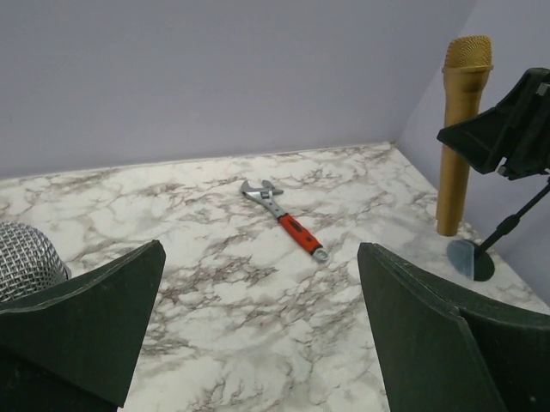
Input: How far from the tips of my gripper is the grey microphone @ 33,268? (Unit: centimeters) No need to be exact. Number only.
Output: 9
